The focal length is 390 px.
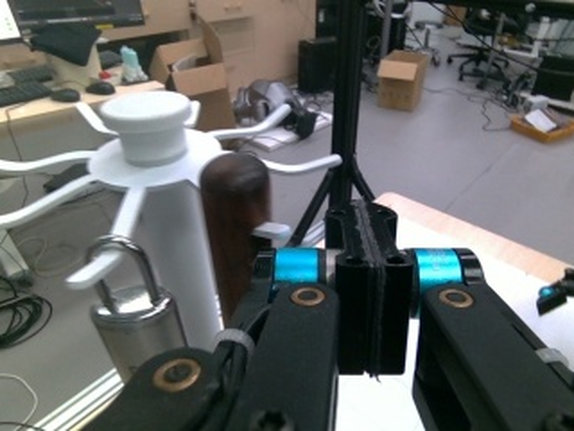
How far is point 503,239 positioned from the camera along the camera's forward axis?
74.5cm

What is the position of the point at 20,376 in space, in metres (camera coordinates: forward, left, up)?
(1.260, 0.812, -0.493)

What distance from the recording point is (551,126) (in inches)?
101.85

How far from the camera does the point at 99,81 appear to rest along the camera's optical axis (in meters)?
1.47

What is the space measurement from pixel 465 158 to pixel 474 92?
1424 mm

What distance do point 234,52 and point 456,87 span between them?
82.72 inches

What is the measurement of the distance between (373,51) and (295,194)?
233.0 cm

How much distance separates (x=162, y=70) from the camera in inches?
92.14

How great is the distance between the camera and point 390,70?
2924 millimetres

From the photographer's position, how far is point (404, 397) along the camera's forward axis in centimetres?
48.2

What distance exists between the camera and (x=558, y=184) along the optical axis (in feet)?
6.98

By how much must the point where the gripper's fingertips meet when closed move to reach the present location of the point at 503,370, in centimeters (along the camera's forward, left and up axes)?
(-5.9, -1.2, -1.5)

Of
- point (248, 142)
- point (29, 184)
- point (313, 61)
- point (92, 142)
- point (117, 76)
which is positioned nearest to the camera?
point (117, 76)

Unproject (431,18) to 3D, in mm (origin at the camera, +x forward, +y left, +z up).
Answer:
(4451, -1710, 2326)

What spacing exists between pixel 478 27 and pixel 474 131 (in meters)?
1.90

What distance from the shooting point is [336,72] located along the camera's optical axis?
1.47 metres

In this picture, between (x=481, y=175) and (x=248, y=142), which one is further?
(x=248, y=142)

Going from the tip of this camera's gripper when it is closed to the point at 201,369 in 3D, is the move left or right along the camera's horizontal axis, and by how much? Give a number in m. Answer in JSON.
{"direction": "left", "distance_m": 0.031}

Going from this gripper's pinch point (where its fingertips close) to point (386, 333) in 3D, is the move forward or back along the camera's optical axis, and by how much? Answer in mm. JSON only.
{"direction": "back", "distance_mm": 28}

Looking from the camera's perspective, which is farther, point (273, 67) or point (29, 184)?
point (273, 67)

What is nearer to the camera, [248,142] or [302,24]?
[248,142]

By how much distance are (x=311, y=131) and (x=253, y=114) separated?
40.9cm

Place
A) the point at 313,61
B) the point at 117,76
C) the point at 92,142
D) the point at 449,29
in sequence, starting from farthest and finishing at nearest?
the point at 449,29
the point at 313,61
the point at 92,142
the point at 117,76

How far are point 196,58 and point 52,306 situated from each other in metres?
1.67

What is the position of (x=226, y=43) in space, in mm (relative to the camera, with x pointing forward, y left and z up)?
(2850, 428, 1238)

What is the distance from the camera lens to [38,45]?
1.39m

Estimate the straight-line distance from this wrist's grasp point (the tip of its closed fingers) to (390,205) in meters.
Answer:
0.77
